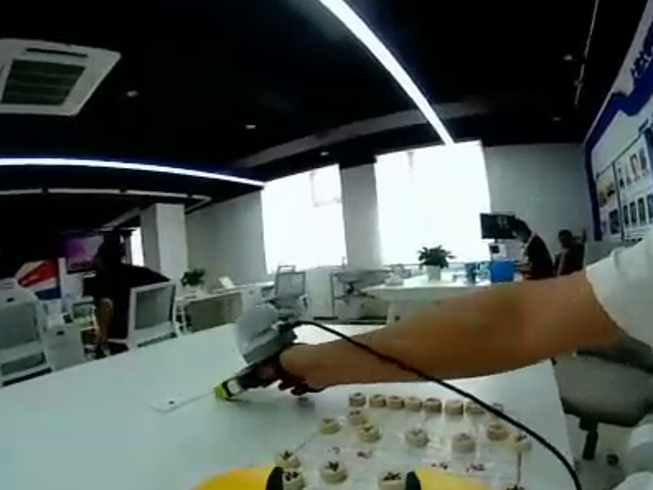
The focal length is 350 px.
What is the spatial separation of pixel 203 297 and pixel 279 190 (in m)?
2.745

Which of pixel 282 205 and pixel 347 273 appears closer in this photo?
pixel 347 273

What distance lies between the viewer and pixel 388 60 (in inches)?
98.29

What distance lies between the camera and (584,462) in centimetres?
86.9

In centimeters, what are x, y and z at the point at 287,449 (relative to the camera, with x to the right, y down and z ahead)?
(-4.7, 23.5, 35.3)

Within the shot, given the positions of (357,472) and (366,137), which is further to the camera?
(366,137)

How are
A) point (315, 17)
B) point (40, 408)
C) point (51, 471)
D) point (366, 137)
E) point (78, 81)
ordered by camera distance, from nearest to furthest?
point (51, 471)
point (40, 408)
point (78, 81)
point (315, 17)
point (366, 137)

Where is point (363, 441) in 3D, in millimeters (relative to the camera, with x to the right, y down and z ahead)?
(44, 226, 358)

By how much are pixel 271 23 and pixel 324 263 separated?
3975mm

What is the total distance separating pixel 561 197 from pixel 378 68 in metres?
2.946

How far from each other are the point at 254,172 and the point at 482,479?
6124mm

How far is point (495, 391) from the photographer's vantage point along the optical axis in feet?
1.478

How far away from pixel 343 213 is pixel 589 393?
4.883 meters

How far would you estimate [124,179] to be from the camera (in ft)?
16.117

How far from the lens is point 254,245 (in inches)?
249.84

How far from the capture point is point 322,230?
578.5 centimetres

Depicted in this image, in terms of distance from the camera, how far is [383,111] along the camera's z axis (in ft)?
13.903

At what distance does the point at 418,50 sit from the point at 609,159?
232.5 centimetres

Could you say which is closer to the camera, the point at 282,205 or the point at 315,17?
the point at 315,17

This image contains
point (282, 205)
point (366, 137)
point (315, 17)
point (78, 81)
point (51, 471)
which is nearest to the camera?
point (51, 471)

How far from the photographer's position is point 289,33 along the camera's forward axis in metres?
2.514

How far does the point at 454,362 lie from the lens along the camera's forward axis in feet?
1.137

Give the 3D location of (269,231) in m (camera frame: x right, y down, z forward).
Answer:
(-1.022, -0.251, 6.273)
